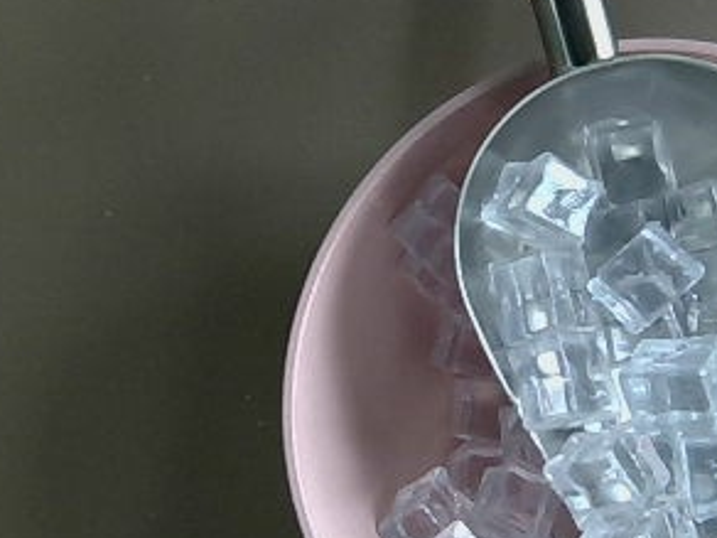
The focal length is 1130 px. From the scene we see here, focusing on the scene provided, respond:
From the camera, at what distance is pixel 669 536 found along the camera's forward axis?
29.7 cm

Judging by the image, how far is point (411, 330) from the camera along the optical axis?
36.3 cm

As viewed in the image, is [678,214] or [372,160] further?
[372,160]

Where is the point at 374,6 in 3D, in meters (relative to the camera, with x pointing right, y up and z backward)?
(0.006, 0.095, -0.416)

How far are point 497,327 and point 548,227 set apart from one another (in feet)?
0.100

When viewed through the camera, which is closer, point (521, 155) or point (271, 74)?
point (521, 155)

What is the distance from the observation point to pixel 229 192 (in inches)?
16.28

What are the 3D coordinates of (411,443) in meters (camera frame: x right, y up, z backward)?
(0.017, -0.056, -0.365)

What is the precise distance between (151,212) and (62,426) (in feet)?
0.267

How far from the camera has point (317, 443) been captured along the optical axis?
0.315 meters

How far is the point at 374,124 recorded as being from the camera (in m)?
0.410

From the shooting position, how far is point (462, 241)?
30.2cm

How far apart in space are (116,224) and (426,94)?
0.120 m

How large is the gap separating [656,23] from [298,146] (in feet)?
0.445

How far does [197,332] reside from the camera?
0.408 meters

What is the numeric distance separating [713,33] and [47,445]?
27.7 cm

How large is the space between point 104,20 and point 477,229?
0.627ft

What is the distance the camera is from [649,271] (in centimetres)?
29.5

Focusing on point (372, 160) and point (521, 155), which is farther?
point (372, 160)

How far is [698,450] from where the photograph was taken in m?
0.292

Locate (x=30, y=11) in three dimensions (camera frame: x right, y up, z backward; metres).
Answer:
(-0.118, 0.093, -0.432)
